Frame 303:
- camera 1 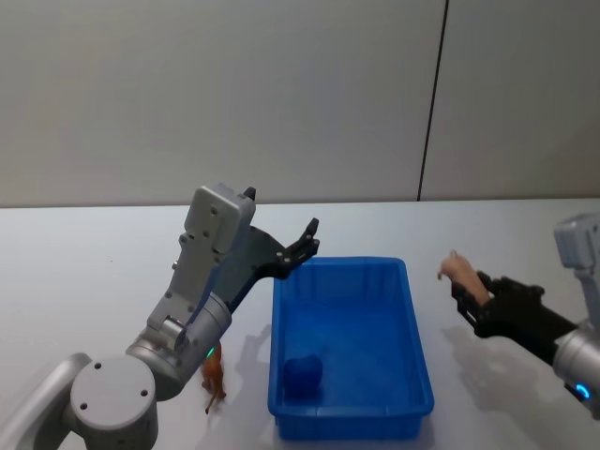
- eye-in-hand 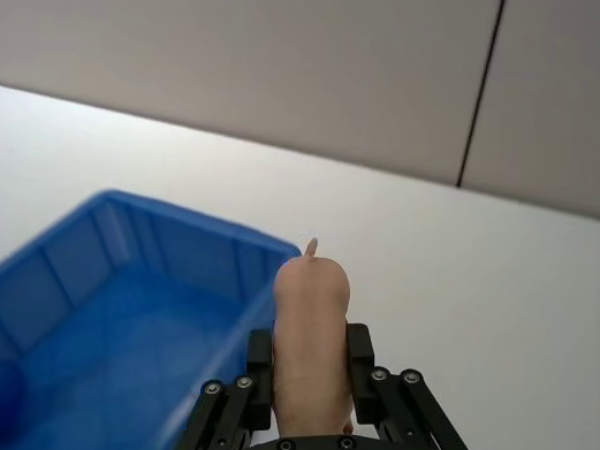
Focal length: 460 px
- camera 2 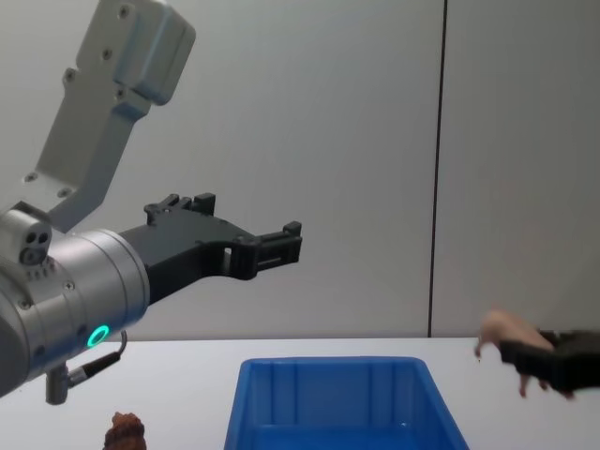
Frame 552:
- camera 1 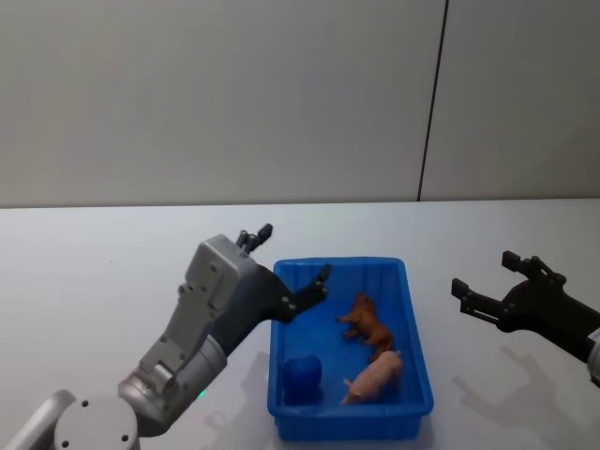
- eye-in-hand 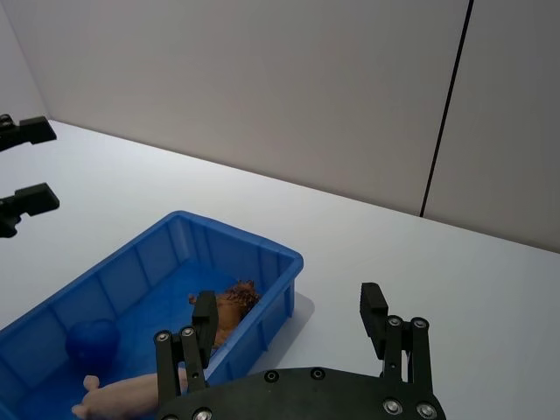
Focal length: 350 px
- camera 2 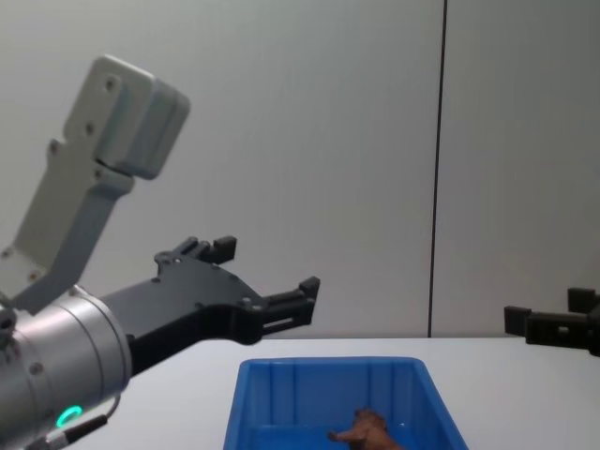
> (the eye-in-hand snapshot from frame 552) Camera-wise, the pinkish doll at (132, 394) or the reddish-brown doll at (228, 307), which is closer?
The pinkish doll
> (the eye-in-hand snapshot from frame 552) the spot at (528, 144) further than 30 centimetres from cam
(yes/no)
Yes
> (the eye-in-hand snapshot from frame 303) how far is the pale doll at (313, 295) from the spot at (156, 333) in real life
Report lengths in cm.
20.5 centimetres
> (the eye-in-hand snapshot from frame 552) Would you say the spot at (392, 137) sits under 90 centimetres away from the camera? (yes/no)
Yes
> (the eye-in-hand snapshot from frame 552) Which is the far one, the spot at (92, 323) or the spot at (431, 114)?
The spot at (431, 114)
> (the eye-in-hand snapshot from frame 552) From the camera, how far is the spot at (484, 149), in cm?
41.9 centimetres
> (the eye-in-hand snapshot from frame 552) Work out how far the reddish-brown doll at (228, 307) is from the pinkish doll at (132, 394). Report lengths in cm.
11.4 centimetres
